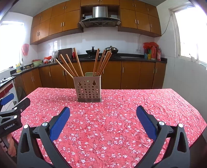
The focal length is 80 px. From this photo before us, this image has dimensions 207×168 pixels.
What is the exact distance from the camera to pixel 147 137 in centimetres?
19.2

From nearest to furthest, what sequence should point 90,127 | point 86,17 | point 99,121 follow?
1. point 90,127
2. point 99,121
3. point 86,17

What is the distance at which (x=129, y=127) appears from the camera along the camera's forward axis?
0.245 meters

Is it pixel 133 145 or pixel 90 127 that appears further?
pixel 90 127

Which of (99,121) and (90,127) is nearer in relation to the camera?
(90,127)

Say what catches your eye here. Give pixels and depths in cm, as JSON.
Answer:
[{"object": "perforated holder", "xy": [88, 89], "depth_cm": 38.0}, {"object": "bottles", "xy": [153, 53], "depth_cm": 152.9}]

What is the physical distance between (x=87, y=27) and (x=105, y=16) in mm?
573

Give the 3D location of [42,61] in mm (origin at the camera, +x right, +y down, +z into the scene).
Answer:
(-1808, -672, 1802)

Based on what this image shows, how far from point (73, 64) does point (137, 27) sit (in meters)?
1.613

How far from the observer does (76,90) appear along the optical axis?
383 mm

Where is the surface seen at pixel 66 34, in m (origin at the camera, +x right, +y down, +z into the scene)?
(-0.961, -1.275, 1.605)

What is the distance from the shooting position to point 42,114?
0.280 m

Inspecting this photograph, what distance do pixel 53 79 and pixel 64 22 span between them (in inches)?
53.03

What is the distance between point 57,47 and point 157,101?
2404 millimetres

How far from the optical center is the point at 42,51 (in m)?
1.781

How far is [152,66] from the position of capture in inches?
57.56

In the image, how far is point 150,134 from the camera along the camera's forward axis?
6.1cm

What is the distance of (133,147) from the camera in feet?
0.558
